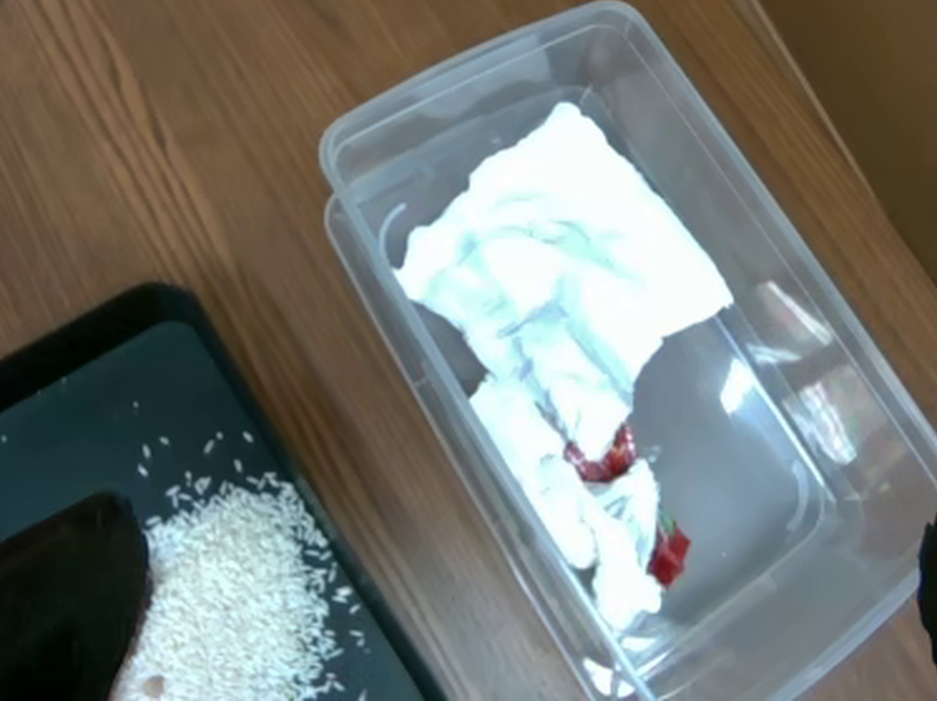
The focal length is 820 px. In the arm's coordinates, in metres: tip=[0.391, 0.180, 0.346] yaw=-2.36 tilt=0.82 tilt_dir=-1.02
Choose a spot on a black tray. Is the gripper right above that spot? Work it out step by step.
Black tray: at (8, 451)
Spot straight below the gripper: (374, 535)
Offset right in the image ≈ -0.178 m
Offset up in the image ≈ 0.037 m
Image right, in the arm's axes = (cos(yaw), sin(yaw)) = (cos(-2.36), sin(-2.36)) = (-0.710, -0.704)
Image up, in the arm's axes = (-sin(yaw), cos(yaw)) = (0.704, -0.710)
Move = offset right · image right + offset up · image up = -0.178 · (-0.710, -0.704) + 0.037 · (0.704, -0.710) = (0.152, 0.099) m
New position = tip + move = (0.391, 0.180) + (0.152, 0.099) = (0.543, 0.279) m
Distance to move = √(0.152² + 0.099²) = 0.181 m
Lined up (within 0.02 m)? 0.181 ≥ 0.02, so no
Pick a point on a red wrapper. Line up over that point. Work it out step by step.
Red wrapper: at (669, 554)
Spot straight below the gripper: (374, 535)
Offset right in the image ≈ 0.150 m
Offset up in the image ≈ -0.008 m
Image right, in the arm's axes = (cos(yaw), sin(yaw)) = (cos(-2.36), sin(-2.36)) = (-0.710, -0.704)
Image up, in the arm's axes = (-sin(yaw), cos(yaw)) = (0.704, -0.710)
Move = offset right · image right + offset up · image up = 0.150 · (-0.710, -0.704) + (-0.008) · (0.704, -0.710) = (-0.112, -0.100) m
New position = tip + move = (0.391, 0.180) + (-0.112, -0.100) = (0.279, 0.080) m
Distance to move = √((-0.112)² + (-0.100)²) = 0.150 m
Lined up before moving (within 0.02 m)? 0.150 ≥ 0.02, so no
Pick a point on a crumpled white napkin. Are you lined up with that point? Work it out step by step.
Crumpled white napkin: at (551, 262)
Spot straight below the gripper: (374, 535)
Offset right in the image ≈ 0.084 m
Offset up in the image ≈ 0.142 m
Image right, in the arm's axes = (cos(yaw), sin(yaw)) = (cos(-2.36), sin(-2.36)) = (-0.710, -0.704)
Image up, in the arm's axes = (-sin(yaw), cos(yaw)) = (0.704, -0.710)
Move = offset right · image right + offset up · image up = 0.084 · (-0.710, -0.704) + 0.142 · (0.704, -0.710) = (0.040, -0.160) m
New position = tip + move = (0.391, 0.180) + (0.040, -0.160) = (0.431, 0.020) m
Distance to move = √(0.040² + (-0.160)²) = 0.165 m
Lined up (within 0.02 m)? 0.165 ≥ 0.02, so no
